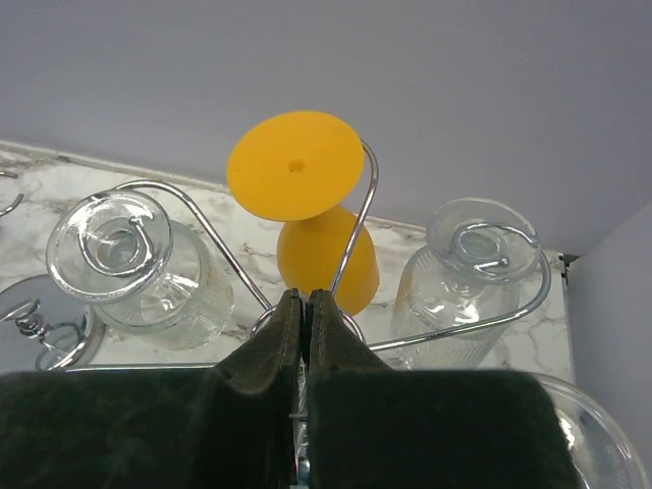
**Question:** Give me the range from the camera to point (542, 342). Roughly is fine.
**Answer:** Close to 21 in.

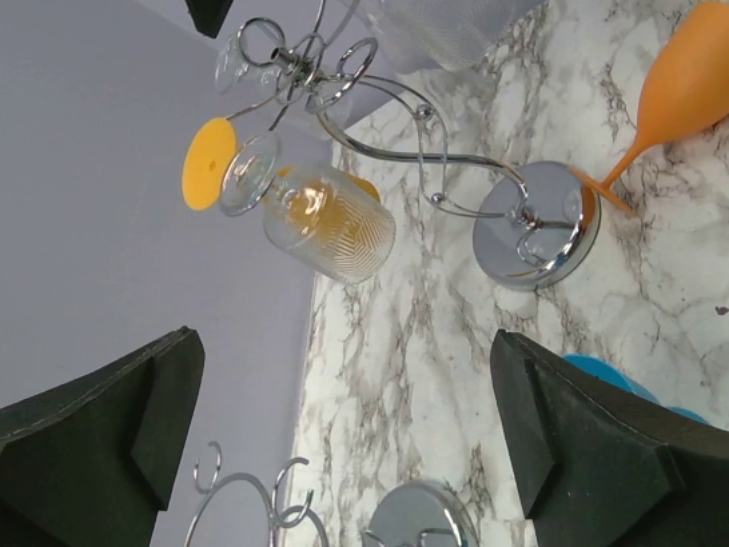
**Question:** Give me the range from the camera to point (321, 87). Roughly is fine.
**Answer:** Close to 15 in.

